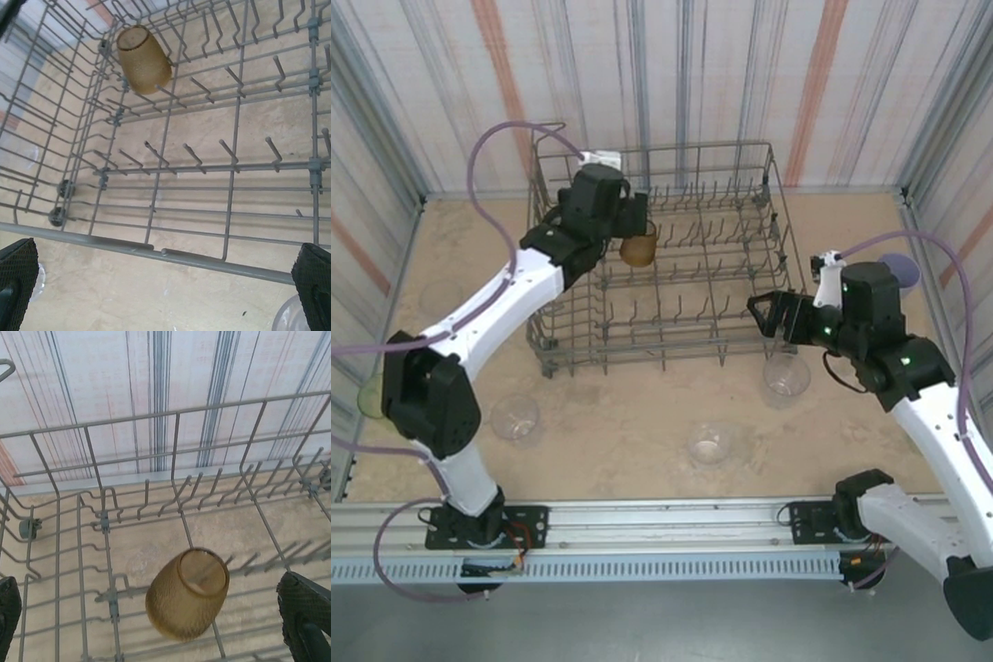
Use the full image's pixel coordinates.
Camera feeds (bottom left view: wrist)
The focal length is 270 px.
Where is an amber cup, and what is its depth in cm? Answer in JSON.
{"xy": [188, 593], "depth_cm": 22.7}
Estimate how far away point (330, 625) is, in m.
0.069
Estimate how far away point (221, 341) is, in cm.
33.1
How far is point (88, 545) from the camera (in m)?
0.394
